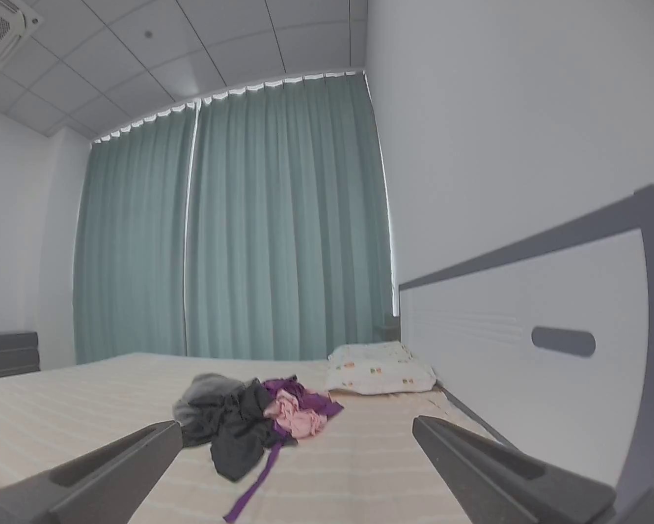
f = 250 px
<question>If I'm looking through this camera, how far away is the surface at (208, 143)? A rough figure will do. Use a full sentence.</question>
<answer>From where the picture was taken, the surface at (208, 143) is about 2.2 m away.</answer>
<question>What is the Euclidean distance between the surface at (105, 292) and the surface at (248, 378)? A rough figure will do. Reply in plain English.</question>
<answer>Straight-line distance, the surface at (105, 292) to the surface at (248, 378): 2.1 m.</answer>
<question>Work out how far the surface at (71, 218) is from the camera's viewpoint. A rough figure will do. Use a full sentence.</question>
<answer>Relative to the camera, the surface at (71, 218) sits at a depth of 2.1 m.</answer>
